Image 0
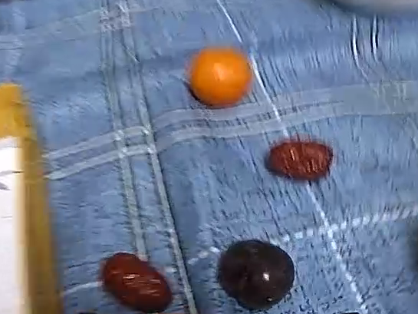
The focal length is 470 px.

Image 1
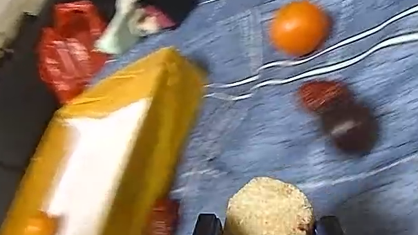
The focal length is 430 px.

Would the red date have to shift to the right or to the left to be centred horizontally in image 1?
Left.
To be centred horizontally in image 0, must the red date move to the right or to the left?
Right.
